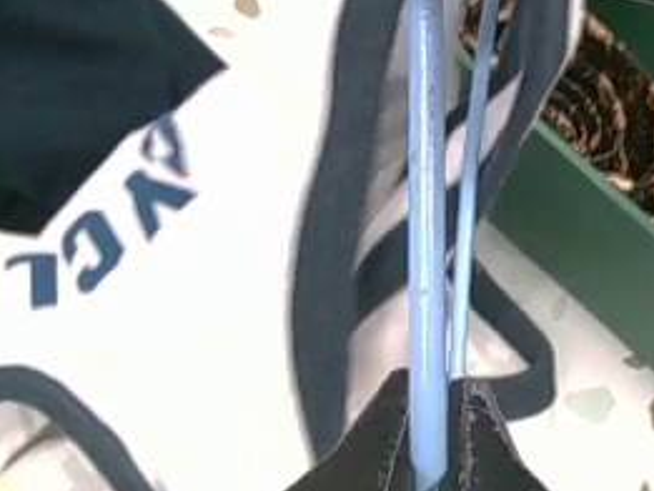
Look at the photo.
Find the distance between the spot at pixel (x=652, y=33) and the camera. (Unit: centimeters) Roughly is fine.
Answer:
41 centimeters
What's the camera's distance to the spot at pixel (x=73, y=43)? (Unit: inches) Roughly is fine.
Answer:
13 inches
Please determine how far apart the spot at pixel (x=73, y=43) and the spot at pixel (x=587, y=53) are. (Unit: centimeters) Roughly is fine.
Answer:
18 centimeters
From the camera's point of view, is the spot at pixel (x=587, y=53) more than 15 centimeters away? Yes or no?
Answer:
yes
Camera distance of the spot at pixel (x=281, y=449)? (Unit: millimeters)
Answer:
346 millimeters
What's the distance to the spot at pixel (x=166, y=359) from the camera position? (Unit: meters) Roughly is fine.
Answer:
0.35 meters
